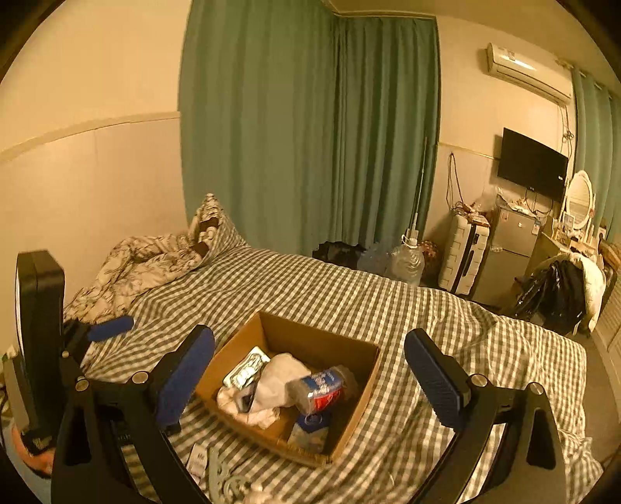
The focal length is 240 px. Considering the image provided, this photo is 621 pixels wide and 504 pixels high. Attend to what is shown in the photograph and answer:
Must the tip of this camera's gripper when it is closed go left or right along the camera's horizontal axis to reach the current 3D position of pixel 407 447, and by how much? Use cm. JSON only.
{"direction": "right", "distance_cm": 14.1}

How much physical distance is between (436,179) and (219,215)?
187.6cm

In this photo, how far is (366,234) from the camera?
7.684 feet

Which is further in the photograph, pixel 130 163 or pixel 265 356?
pixel 130 163

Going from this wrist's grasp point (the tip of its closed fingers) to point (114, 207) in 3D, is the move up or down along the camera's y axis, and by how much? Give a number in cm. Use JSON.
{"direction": "up", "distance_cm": 19.7}

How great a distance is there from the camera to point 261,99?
1061mm

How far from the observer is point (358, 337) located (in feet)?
1.558

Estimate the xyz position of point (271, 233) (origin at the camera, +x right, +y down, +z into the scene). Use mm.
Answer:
(-247, -168, 1523)

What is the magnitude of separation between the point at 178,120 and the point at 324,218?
1.776 m

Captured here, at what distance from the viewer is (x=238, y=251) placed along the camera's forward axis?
82.6 cm

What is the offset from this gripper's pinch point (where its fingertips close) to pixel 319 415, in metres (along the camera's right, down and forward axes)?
(0.012, 0.202, 0.182)

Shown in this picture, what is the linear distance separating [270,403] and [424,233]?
6.962 ft

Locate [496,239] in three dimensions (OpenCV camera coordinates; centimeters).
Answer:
(137.8, -15.3, 137.1)

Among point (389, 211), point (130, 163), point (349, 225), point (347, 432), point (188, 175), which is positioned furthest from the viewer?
point (349, 225)

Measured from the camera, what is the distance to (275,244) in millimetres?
1591

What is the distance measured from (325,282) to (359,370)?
0.303m

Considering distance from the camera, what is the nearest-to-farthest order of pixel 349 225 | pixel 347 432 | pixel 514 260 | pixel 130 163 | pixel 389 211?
pixel 347 432 → pixel 130 163 → pixel 514 260 → pixel 389 211 → pixel 349 225

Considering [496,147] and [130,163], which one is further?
[496,147]

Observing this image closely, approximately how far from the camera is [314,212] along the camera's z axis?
6.759 feet

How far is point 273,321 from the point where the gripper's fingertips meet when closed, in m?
0.296

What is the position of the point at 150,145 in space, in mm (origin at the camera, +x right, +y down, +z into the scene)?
(-538, -386, 602)

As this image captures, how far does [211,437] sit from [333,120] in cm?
232.8

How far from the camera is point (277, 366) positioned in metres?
0.362

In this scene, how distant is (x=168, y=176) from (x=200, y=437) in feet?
2.647

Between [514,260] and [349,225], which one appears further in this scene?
[349,225]

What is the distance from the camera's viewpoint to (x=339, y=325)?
504mm

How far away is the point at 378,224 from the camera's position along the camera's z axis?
227.7 centimetres
